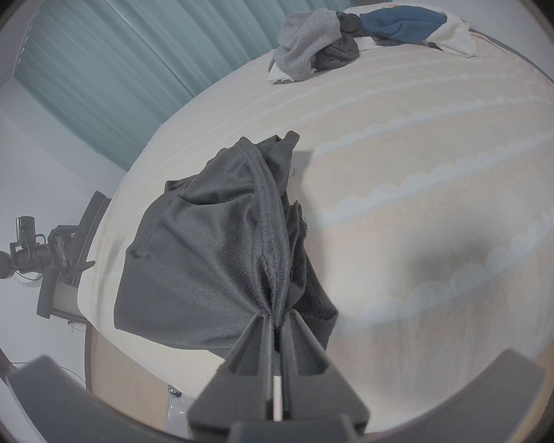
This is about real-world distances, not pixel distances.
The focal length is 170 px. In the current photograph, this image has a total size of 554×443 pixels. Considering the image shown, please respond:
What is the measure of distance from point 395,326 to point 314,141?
0.589 feet

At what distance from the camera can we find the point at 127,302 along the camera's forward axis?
0.546ft

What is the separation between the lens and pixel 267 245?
10.2 cm

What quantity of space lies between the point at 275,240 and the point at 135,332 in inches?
8.56

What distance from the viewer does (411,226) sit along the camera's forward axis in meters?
0.095

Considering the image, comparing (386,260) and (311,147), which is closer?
(386,260)

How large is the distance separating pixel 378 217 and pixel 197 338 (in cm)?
16.6

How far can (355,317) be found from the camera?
0.087m

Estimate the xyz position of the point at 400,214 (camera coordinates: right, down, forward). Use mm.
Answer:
(86, -5, 102)

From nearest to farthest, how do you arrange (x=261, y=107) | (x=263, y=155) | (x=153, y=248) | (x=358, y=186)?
(x=358, y=186) < (x=263, y=155) < (x=153, y=248) < (x=261, y=107)

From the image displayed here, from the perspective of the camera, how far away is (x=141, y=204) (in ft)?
1.154

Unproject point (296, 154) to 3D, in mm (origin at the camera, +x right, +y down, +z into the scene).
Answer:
(22, -73, 175)

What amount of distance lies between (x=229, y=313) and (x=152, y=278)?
0.402 ft

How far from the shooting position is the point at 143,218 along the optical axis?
23.7 centimetres

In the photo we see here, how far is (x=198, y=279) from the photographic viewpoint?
13.1 centimetres

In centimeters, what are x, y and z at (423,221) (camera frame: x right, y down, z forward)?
(9.9, 0.0, 9.2)

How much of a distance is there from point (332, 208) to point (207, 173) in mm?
133

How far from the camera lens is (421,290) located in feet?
0.249

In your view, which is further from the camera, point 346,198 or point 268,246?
point 346,198

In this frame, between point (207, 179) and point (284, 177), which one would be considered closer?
point (284, 177)

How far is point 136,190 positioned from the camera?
0.452m

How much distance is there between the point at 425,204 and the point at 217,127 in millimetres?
392

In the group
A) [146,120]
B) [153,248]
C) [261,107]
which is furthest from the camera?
[146,120]
